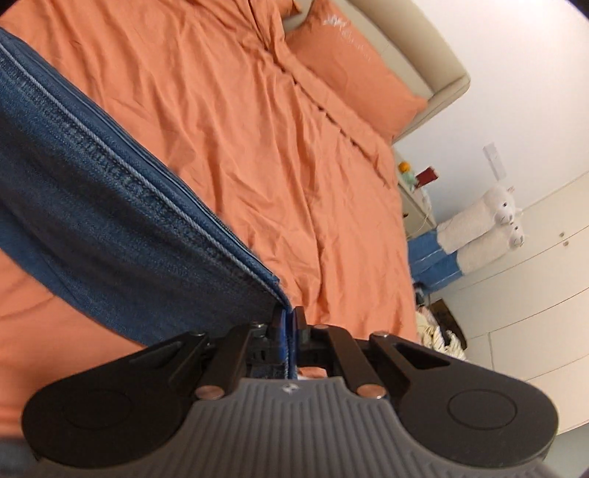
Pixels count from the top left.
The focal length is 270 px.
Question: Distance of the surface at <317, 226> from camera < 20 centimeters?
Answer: No

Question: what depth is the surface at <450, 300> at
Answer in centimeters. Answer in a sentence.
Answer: The surface at <450, 300> appears at a camera distance of 184 centimeters.

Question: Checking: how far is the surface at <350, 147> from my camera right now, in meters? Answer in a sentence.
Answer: The surface at <350, 147> is at a depth of 0.82 meters.

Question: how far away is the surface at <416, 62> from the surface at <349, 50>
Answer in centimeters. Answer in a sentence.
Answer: The distance from the surface at <349, 50> to the surface at <416, 62> is 43 centimeters.

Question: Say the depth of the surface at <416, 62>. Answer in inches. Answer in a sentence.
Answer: Measured from the camera, the surface at <416, 62> is 39 inches away.

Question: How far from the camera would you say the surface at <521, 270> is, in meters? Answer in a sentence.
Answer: The distance from the camera to the surface at <521, 270> is 1.43 meters.

